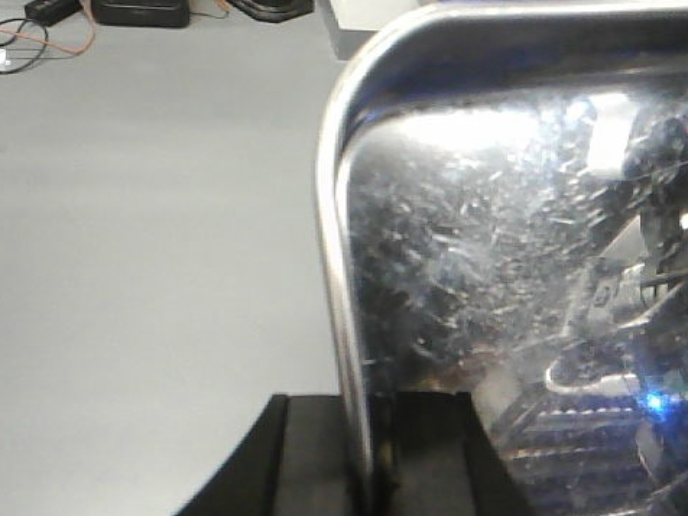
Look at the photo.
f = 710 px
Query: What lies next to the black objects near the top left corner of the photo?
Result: Thin orange and black cables
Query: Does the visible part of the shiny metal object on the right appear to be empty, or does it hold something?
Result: The visible part of the metal object appears to be empty, showing only reflections.
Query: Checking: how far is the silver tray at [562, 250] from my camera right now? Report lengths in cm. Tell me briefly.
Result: About 16.5cm.
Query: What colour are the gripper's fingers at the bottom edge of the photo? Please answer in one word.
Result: Black
